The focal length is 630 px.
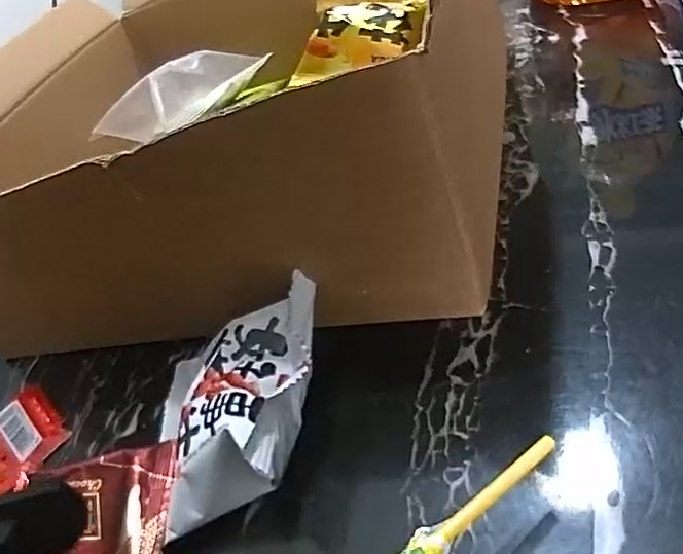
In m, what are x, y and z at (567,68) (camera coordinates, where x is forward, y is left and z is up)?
(0.315, -0.119, 0.118)

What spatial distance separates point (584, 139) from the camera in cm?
25.8

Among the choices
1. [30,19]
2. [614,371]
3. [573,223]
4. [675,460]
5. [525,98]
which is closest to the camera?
[675,460]

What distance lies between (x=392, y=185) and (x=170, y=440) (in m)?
0.097

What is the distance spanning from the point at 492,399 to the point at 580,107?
0.573ft

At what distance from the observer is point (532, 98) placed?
0.979 feet

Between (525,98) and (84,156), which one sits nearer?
(525,98)

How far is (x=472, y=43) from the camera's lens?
0.224m

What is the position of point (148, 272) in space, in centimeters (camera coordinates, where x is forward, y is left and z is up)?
(20.9, 6.5, 0.3)

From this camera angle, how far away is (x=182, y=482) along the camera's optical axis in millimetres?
161

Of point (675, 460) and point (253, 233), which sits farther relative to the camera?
point (253, 233)

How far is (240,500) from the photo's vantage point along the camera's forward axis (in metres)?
0.161

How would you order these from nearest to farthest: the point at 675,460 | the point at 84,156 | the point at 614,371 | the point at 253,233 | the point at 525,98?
the point at 675,460 < the point at 614,371 < the point at 253,233 < the point at 525,98 < the point at 84,156

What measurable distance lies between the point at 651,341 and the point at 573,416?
0.035m

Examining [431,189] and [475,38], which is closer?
[431,189]

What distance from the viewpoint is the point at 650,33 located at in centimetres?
33.0

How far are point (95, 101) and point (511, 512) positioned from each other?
341 millimetres

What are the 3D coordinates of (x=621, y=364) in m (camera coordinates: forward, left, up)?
(0.165, -0.079, -0.021)

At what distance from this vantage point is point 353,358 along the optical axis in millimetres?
200

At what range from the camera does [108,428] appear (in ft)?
0.708

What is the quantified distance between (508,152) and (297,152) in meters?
0.132

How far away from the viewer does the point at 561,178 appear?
0.240m

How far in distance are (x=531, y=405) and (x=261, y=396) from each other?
0.073m
